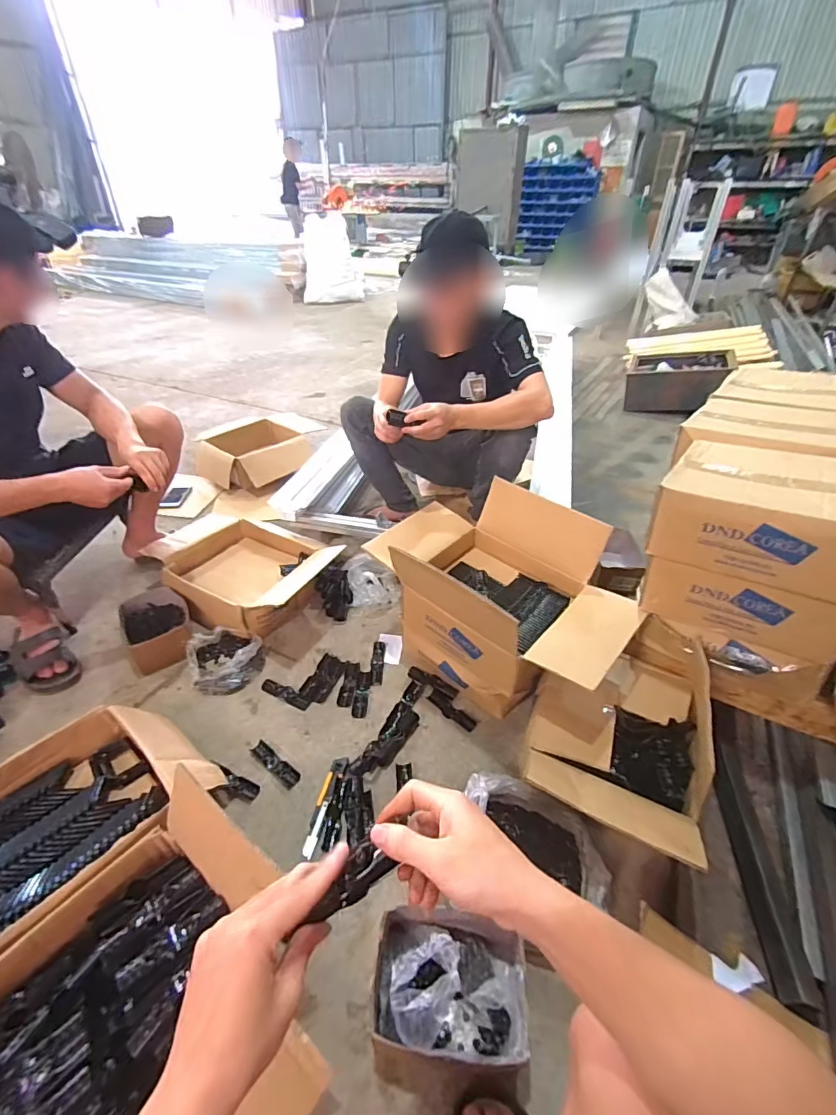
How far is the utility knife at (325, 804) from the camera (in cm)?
89.8
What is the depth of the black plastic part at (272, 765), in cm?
97.1
